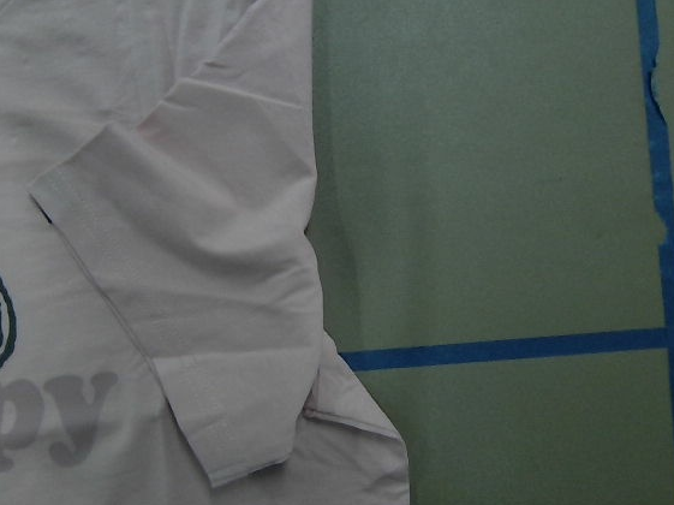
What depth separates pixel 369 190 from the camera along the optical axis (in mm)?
276

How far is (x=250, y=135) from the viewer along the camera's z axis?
10.73 inches

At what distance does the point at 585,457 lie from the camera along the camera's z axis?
10.79 inches

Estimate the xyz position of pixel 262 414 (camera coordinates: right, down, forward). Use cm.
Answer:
(-3.5, 7.6, 26.2)

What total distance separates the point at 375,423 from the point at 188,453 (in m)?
0.093

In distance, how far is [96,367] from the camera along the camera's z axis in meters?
0.267

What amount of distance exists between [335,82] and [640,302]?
0.610 feet

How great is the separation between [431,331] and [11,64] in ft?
0.816

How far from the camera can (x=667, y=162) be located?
10.99 inches

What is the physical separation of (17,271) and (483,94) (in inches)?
9.73

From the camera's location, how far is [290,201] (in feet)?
0.890

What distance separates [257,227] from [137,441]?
0.387 feet

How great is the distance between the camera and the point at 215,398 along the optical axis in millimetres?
265

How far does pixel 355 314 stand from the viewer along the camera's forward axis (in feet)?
0.901

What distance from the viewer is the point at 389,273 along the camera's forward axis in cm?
27.5

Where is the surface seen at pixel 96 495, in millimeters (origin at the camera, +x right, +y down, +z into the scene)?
(-115, 117, 265)

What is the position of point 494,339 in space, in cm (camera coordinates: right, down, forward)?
(7.7, 4.3, 27.5)

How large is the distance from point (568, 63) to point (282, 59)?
0.469ft
